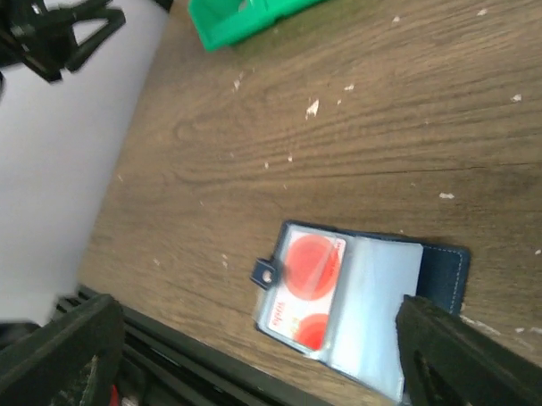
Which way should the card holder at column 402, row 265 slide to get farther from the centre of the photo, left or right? Right.
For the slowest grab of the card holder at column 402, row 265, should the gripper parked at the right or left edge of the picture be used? Left.
